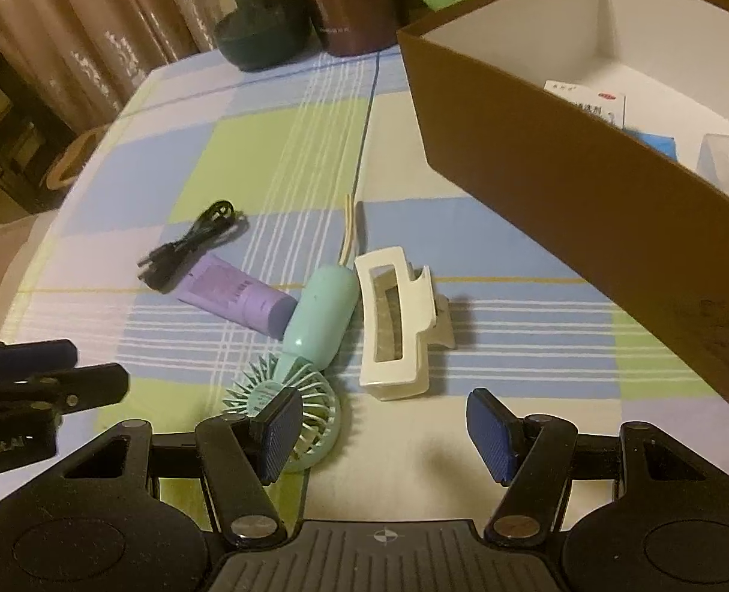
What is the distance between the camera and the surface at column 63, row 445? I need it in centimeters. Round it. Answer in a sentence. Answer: From the viewpoint of this photo, the surface at column 63, row 445 is 28 centimeters away.
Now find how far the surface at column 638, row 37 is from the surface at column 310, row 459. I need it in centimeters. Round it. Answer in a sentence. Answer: The distance separating the surface at column 310, row 459 and the surface at column 638, row 37 is roughly 44 centimeters.
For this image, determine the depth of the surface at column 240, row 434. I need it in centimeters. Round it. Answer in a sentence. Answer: Looking through the camera, the surface at column 240, row 434 is about 10 centimeters away.
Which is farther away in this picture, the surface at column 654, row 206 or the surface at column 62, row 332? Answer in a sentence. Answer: When the surface at column 654, row 206 and the surface at column 62, row 332 are compared by camera distance, the farther is the surface at column 62, row 332.
